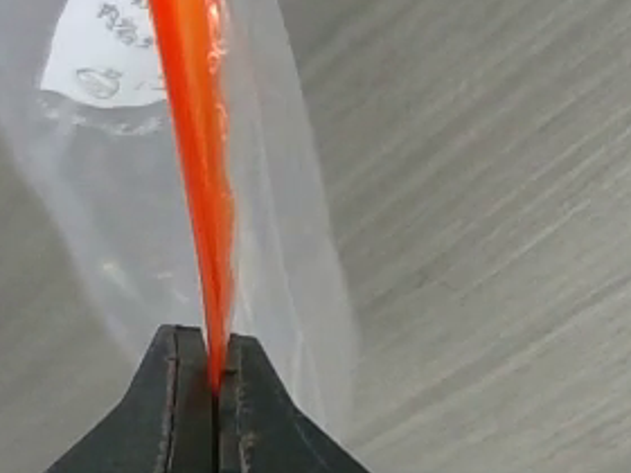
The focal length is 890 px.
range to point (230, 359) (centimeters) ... 12.8
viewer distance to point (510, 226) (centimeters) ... 37.5
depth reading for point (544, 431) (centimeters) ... 38.5
